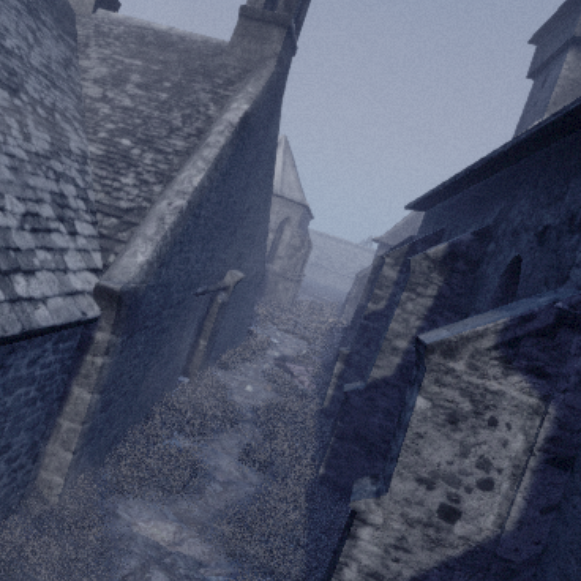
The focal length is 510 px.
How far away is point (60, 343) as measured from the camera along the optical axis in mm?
6074

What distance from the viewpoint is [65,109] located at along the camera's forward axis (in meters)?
8.70

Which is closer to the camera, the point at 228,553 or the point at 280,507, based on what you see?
the point at 228,553

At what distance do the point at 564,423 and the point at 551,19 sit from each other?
18.7 metres

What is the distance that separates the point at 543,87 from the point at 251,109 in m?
13.1

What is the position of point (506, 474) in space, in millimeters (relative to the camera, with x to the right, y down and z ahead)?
(2139, 1833, 5581)

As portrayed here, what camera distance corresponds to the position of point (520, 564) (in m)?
5.56

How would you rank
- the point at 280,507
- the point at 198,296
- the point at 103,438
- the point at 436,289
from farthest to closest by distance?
the point at 198,296
the point at 436,289
the point at 280,507
the point at 103,438

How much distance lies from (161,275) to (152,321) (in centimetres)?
90

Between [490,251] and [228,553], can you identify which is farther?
[490,251]

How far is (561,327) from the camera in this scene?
5.44 m

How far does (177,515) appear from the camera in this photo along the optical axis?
7.94 meters

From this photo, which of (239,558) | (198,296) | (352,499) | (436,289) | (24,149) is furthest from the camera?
(198,296)

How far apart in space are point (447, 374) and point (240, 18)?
1038 cm

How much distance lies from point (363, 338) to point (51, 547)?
9.83 m

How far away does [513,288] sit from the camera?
8193 millimetres

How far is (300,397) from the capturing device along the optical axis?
660 inches

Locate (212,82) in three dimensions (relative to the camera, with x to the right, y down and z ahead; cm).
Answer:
(-186, -485, 1124)

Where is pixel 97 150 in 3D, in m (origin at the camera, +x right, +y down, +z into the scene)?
(-3.64, -2.63, 8.92)

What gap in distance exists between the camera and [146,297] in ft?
24.1

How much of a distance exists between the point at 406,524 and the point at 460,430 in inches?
45.4

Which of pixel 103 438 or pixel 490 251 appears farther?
pixel 490 251

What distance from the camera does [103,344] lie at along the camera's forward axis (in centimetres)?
656
